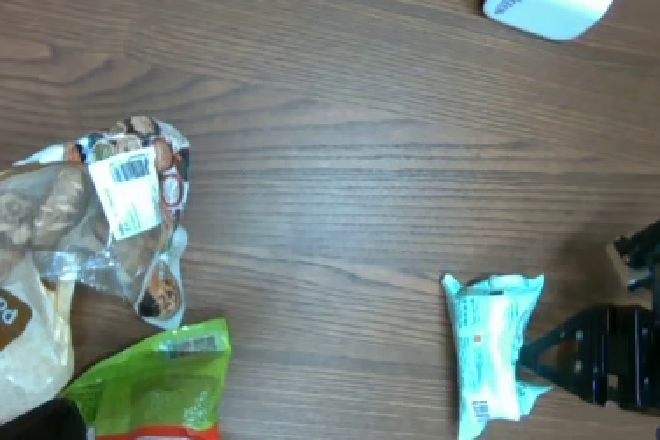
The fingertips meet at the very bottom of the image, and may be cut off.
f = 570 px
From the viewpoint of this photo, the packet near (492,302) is 17.8 in away.
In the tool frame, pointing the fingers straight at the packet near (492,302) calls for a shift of 3.6 in to the right and 7.0 in down.
